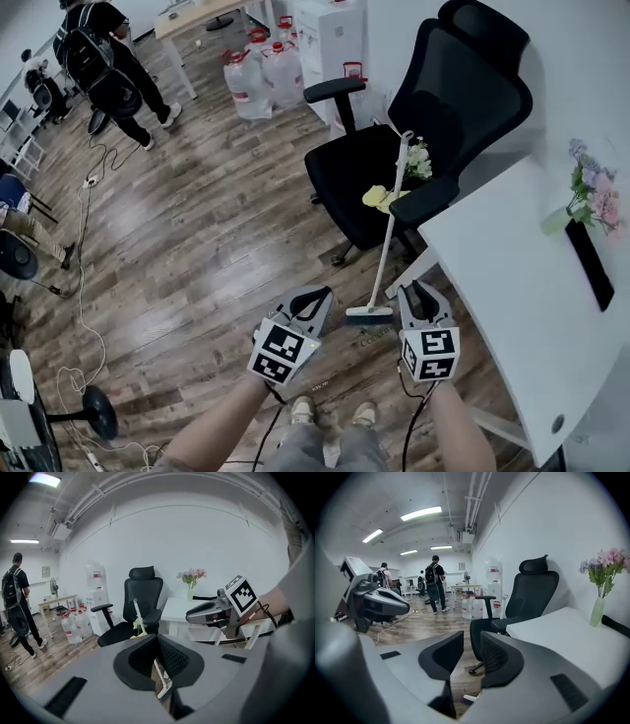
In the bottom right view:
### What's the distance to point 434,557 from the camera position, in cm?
around 192 cm

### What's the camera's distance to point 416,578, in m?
around 4.76 m

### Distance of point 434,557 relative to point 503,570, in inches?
around 77 in

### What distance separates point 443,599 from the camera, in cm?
around 232 cm

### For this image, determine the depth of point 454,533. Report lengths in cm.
around 289 cm

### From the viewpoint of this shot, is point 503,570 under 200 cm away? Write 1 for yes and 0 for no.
1

